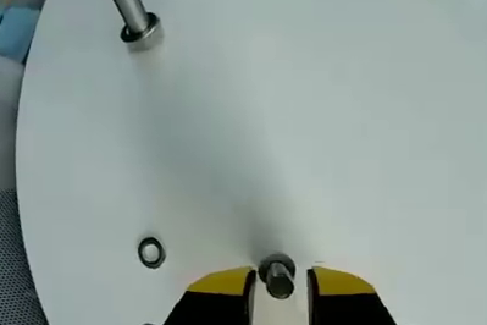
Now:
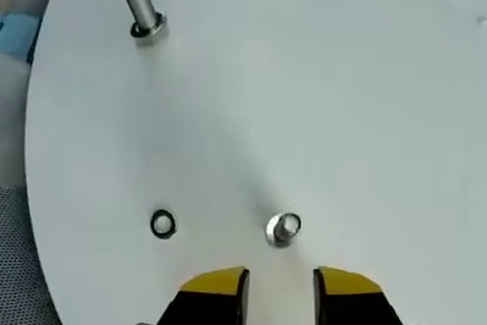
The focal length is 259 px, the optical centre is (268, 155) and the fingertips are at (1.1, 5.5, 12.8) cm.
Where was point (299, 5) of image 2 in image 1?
[307, 5]
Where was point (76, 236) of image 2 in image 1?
[64, 252]
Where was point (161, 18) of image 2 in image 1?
[154, 20]
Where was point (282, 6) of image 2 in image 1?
[289, 6]
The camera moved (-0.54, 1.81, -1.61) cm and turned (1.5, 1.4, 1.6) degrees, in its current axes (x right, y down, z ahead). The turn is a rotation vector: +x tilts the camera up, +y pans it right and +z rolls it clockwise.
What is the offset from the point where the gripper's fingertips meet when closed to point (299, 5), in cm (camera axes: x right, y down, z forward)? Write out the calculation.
Same point in image 1: (307, 5)
Lens distortion: too large to triangulate
Estimated depth ≈ 22.3 cm
Right of the camera ≈ 3.1 cm
Down from the camera ≈ -14.8 cm
From the fingertips = (right, down, depth) − fingertips = (3.1, -14.8, 22.3) − (1.1, 5.5, 12.8) = (2.0, -20.3, 9.5) cm
Between the fingers? no
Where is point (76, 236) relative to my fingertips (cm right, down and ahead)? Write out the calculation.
Same point in image 1: (64, 252)
Lens distortion: too large to triangulate
Estimated depth ≈ 14.5 cm
Right of the camera ≈ -14.2 cm
Down from the camera ≈ 6.0 cm
From the fingertips = (right, down, depth) − fingertips = (-14.2, 6.0, 14.5) − (1.1, 5.5, 12.8) = (-15.3, 0.5, 1.7) cm
Between the fingers? no
